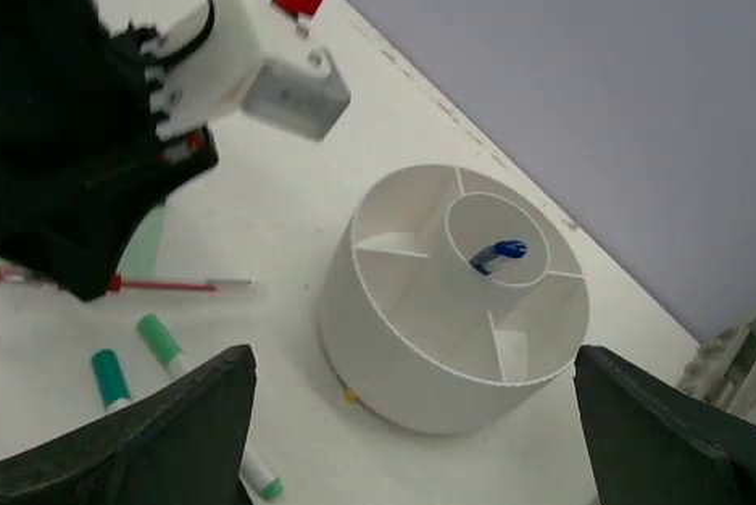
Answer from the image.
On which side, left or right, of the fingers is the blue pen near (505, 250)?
From what I can see, right.
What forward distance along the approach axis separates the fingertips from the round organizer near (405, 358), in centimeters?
9.4 cm ahead.
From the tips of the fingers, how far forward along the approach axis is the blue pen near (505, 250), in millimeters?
Close to 110 mm.
